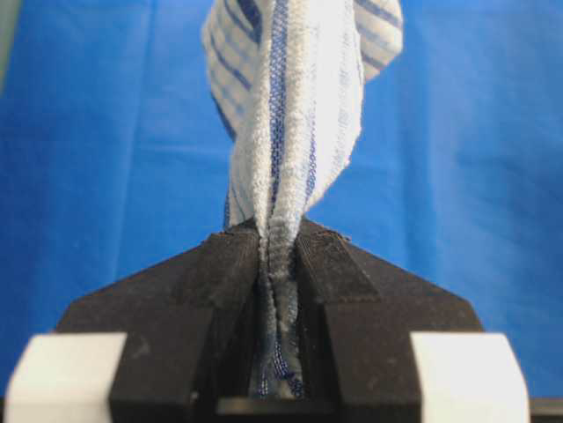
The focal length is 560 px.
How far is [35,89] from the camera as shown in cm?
63.2

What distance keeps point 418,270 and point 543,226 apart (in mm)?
484

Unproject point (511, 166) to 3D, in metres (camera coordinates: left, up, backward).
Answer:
(-0.251, 0.042, -0.584)

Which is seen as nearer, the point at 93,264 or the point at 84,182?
the point at 93,264

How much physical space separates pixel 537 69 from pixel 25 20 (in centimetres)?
60.2

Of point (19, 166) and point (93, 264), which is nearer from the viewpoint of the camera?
point (93, 264)

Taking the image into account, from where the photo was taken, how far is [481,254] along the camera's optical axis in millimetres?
119

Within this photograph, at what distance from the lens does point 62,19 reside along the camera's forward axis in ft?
2.19

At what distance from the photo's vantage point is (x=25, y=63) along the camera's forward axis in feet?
2.12

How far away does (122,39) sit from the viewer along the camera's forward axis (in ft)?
2.15

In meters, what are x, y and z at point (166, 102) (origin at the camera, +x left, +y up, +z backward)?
(0.116, 0.116, -0.620)

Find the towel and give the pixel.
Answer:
(290, 115)

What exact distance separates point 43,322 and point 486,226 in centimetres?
53.1

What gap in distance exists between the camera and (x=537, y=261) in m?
0.54

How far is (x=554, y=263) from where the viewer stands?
544 mm

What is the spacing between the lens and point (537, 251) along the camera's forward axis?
55.0cm

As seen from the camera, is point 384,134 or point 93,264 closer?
point 93,264

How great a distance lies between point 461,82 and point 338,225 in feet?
0.73
